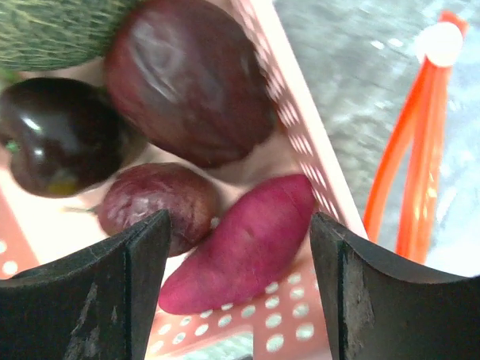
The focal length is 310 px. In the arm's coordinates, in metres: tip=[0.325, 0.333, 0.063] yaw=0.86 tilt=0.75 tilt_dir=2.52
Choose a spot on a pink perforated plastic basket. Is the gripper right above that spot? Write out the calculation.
Pink perforated plastic basket: at (30, 225)
Where the gripper would land: (250, 205)
Offset right in the image ≈ -0.155 m
Offset up in the image ≈ -0.024 m
Image right, in the arm's axes = (cos(yaw), sin(yaw)) = (cos(0.86), sin(0.86)) = (0.652, 0.758)
Image up, in the arm's axes = (-sin(yaw), cos(yaw)) = (-0.758, 0.652)
Move = offset right × image right + offset up × image up = -0.155 × (0.652, 0.758) + (-0.024) × (-0.758, 0.652) = (-0.083, -0.133) m
New position = tip + move = (0.325, 0.333) + (-0.083, -0.133) = (0.242, 0.200) m
Distance to move = √((-0.083)² + (-0.133)²) = 0.157 m
Lined up (within 0.02 m)? 0.157 ≥ 0.02, so no
